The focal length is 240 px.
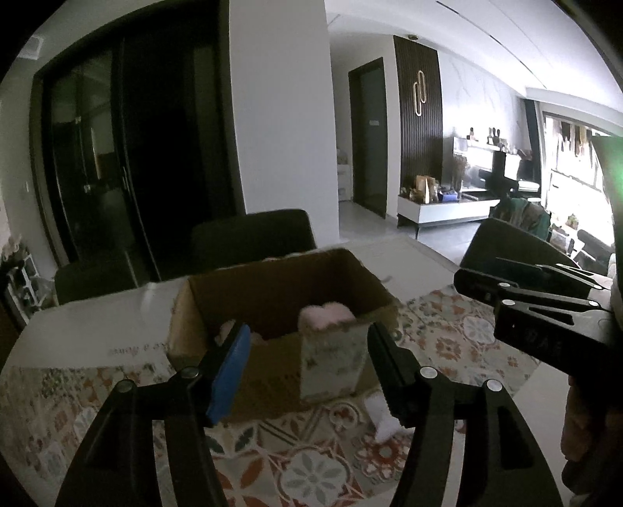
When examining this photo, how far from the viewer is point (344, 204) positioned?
3598mm

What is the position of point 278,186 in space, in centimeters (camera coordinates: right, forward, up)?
(-18.1, 136.2, 46.8)

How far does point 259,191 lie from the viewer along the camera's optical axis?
1.342 meters

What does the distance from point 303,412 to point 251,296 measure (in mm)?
178

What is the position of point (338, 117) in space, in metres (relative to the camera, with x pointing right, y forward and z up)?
(0.461, 3.226, 2.307)

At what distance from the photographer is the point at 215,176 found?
134.6 centimetres

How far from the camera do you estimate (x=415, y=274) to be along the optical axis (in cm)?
53.7

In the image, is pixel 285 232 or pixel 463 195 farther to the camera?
pixel 463 195

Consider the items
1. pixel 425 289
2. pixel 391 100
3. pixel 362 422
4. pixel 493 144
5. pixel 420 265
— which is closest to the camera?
pixel 362 422

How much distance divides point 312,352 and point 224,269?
169 mm

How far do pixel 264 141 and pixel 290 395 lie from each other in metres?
1.304

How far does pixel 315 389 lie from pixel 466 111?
3588 millimetres

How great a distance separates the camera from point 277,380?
227mm

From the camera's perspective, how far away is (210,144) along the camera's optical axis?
124.9cm

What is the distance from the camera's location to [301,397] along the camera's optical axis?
25.6 cm

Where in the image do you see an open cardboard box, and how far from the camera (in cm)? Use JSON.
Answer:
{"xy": [241, 289], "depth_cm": 32.9}

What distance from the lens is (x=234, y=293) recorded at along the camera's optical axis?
12.92 inches

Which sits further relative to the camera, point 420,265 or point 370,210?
point 370,210
